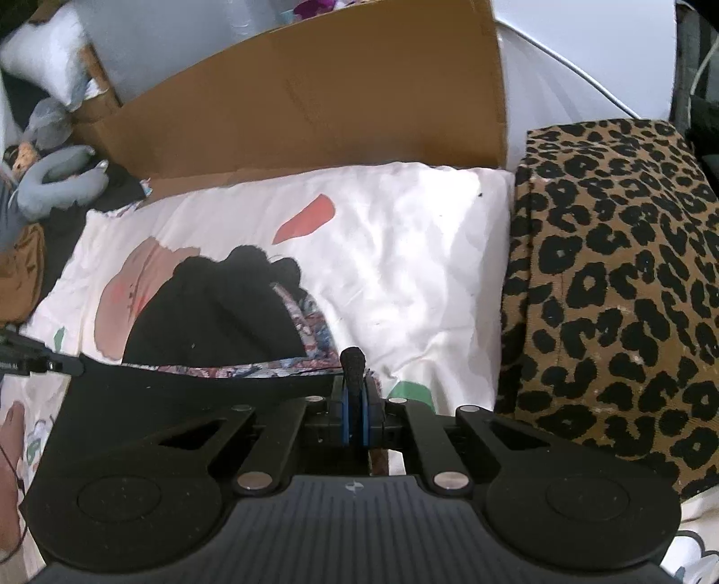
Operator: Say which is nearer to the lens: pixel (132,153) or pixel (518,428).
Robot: Pixel (518,428)
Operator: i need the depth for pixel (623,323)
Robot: 12.7 centimetres
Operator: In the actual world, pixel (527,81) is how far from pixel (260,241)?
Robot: 34.4 centimetres
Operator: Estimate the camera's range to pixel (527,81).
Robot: 25.3 centimetres
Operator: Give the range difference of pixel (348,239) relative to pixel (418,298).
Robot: 6.5 centimetres
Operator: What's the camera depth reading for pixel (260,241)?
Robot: 36.0 centimetres
